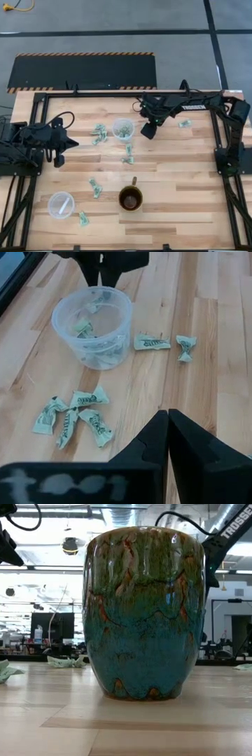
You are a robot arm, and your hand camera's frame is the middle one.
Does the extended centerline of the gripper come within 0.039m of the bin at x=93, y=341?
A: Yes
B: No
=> B: No
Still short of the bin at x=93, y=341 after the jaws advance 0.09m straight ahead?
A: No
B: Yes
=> B: Yes
